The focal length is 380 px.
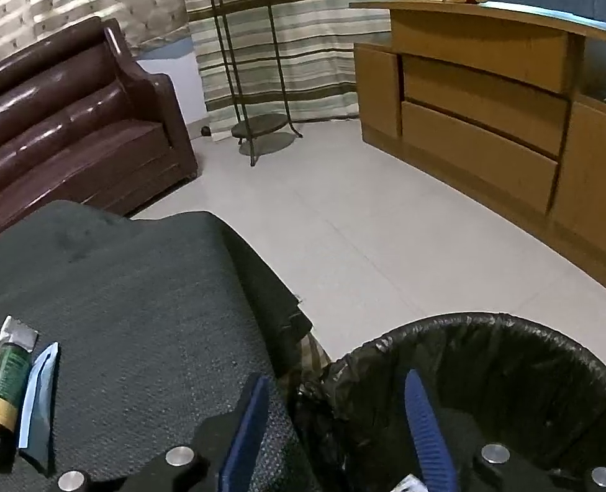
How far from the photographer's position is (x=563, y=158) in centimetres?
80.2

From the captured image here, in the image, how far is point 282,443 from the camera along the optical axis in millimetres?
130

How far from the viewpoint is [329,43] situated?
172.3 cm

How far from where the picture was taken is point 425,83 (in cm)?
116.9

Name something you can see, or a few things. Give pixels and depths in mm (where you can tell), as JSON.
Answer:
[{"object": "light blue sachet", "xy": [39, 405], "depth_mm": 147}, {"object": "dark cloth-covered table", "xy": [132, 306], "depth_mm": 208}, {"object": "wooden cabinet", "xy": [517, 120], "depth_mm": 894}, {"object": "green tube", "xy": [5, 393]}, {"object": "brown leather sofa", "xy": [20, 138]}]

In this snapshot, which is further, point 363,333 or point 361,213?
point 361,213

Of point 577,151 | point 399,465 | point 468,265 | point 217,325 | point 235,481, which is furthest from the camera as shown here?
point 468,265

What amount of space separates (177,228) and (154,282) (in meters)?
0.056

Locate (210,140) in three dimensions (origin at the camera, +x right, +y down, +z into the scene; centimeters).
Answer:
(-53.9, -61.8, 212.5)

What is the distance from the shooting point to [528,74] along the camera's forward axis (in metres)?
0.765

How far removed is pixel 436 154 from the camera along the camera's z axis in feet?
4.238

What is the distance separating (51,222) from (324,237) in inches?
35.78

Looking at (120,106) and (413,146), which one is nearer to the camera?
(413,146)

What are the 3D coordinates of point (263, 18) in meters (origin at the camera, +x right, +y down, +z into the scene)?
(-0.212, -1.112, 1.622)

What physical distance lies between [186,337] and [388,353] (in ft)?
0.512

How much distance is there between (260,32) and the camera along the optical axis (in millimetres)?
1672

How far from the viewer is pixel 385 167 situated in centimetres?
150.9

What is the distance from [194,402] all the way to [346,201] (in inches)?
49.18
